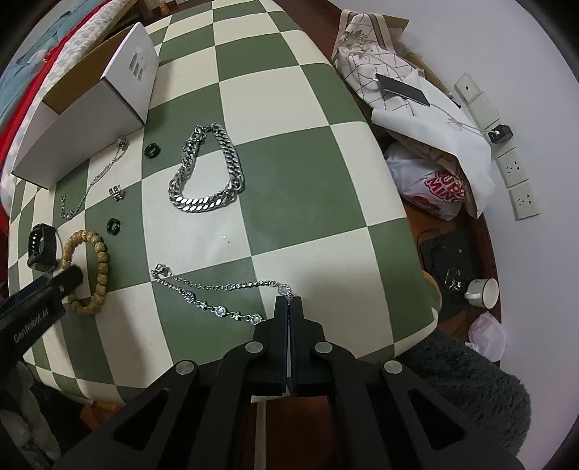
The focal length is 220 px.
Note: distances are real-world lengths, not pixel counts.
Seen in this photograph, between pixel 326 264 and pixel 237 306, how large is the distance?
0.200ft

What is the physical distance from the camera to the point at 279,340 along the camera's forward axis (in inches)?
3.31

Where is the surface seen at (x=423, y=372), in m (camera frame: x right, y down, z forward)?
(0.125, 0.117, 0.154)

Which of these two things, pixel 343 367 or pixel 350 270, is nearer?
pixel 343 367

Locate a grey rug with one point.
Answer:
(469, 379)

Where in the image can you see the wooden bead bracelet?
[100,261]

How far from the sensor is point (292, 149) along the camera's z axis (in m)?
0.144

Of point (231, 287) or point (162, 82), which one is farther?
point (162, 82)

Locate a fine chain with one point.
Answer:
(94,180)

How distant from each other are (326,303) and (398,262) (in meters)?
0.055

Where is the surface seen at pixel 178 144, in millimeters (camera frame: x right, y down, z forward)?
(-85, -79, 146)

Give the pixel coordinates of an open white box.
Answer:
(83,134)

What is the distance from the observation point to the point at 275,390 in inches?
2.55

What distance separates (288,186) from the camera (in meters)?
0.141

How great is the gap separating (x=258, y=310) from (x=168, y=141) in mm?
147

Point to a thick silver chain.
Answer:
(206, 202)

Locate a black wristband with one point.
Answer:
[42,246]

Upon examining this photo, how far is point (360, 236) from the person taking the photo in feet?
0.449

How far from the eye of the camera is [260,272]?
0.441 feet

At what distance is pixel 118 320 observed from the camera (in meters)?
0.130

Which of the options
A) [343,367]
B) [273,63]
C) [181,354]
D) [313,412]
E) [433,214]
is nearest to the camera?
[343,367]

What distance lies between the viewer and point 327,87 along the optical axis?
5.99 inches

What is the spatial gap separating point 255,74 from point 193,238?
15.3 cm
